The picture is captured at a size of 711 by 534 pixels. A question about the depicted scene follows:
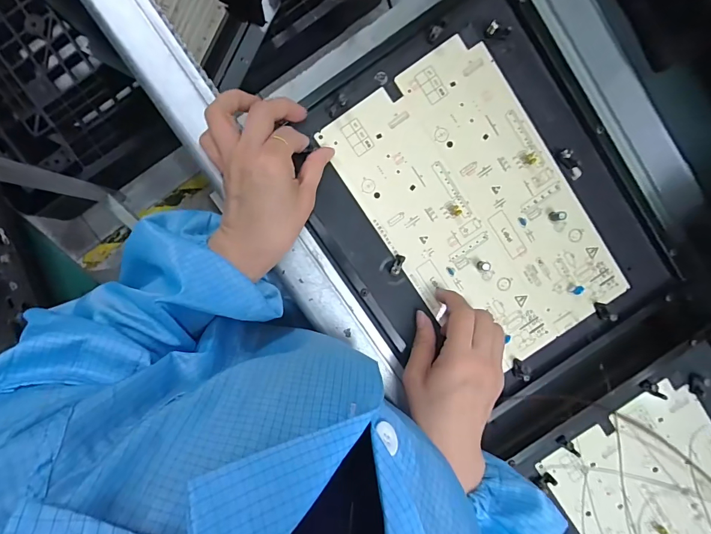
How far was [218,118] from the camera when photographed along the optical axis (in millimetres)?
286

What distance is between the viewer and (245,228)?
11.57 inches

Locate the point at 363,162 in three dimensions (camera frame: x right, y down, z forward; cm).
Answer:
(0.5, -9.6, 36.2)

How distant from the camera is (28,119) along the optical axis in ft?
2.688

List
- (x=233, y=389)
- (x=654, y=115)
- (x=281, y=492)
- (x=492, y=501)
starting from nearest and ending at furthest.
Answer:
(x=281, y=492), (x=233, y=389), (x=492, y=501), (x=654, y=115)

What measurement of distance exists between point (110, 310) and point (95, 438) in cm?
14.2

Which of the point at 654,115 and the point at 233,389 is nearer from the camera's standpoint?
the point at 233,389

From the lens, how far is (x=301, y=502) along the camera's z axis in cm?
17.8

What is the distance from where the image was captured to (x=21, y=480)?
153 millimetres

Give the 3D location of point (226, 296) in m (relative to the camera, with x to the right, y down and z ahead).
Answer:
(-0.102, 0.023, 0.292)

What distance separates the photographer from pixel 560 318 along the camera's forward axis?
1.280 feet

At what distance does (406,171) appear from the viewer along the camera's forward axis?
366mm

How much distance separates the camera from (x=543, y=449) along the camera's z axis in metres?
0.398

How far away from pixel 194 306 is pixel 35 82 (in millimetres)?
921

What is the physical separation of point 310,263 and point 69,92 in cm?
86.2

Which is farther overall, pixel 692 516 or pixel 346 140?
pixel 692 516

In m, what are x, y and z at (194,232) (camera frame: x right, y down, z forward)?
(-0.143, -0.031, 0.331)

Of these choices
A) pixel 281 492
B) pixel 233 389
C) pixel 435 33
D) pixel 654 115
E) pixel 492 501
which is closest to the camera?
pixel 281 492

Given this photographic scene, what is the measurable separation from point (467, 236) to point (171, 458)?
30.3 centimetres

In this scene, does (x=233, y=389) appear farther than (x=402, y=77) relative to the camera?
No

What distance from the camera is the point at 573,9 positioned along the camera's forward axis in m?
0.386

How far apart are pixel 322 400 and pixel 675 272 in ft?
1.190

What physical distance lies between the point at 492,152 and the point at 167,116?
11.65 inches
